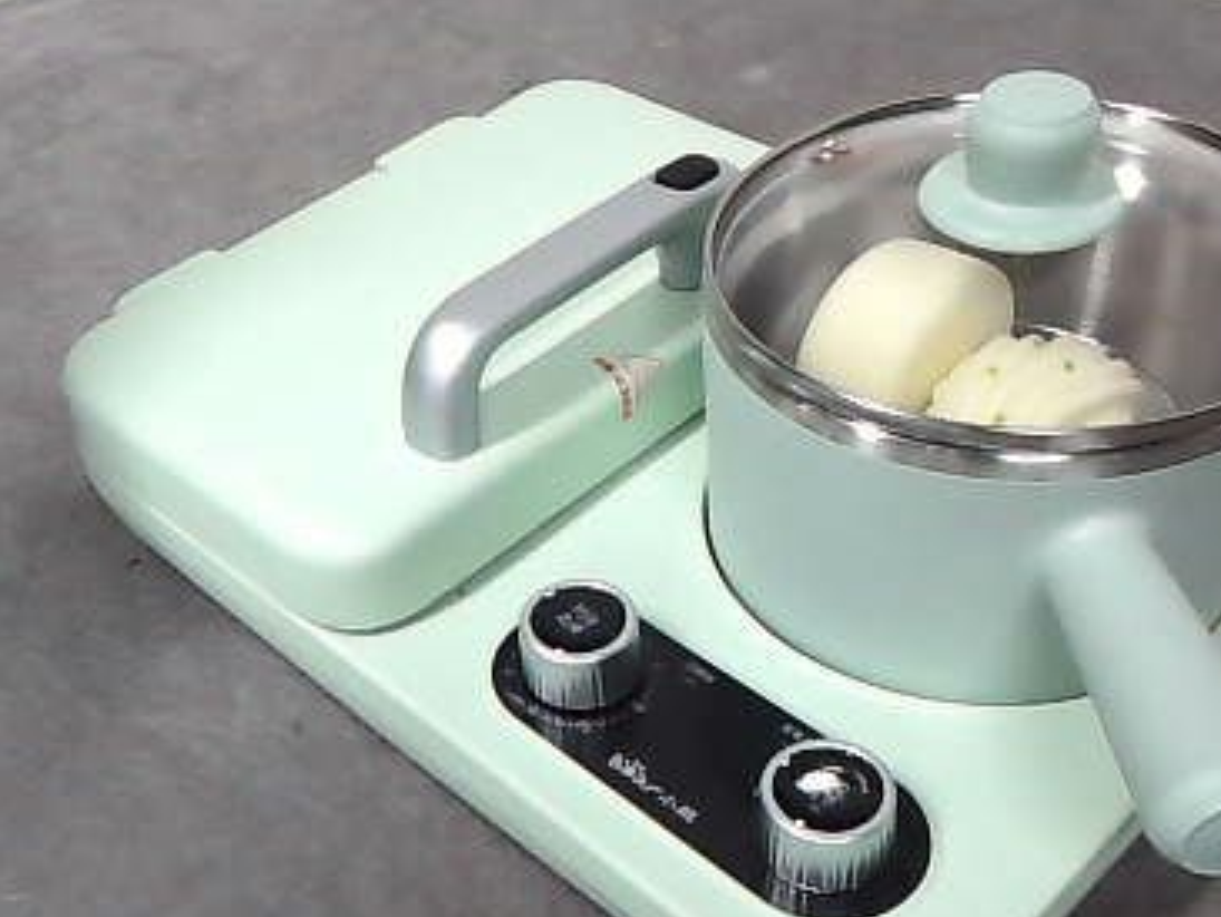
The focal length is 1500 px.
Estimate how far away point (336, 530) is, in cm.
42.7
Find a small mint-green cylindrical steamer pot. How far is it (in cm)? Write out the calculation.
Location: (934, 553)
Edges: (992, 702), (1038, 74)
Apparent span = √((1038 − 992)² + (702 − 74)²) = 630 px
Physical span ≈ 15.6 cm
Depth = focal length × physical span / apparent span = 1500 × 15.6 / 630 = 37.1 cm
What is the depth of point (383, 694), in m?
0.43
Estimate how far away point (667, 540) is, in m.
0.46
